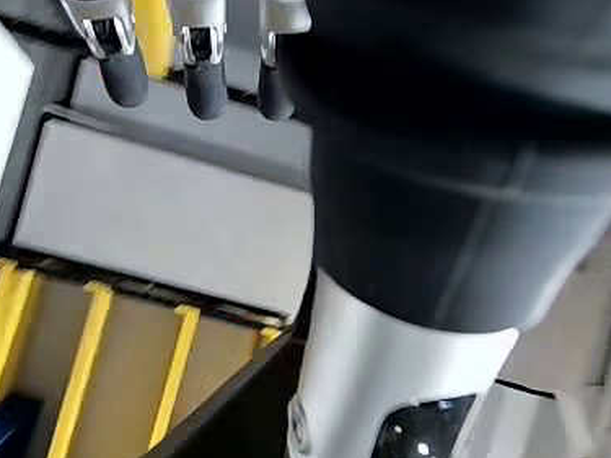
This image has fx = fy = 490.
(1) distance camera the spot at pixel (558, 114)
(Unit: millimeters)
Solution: 49 mm.
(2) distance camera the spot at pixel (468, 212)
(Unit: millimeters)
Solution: 51 mm.
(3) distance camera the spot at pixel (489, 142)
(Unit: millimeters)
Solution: 48 mm.
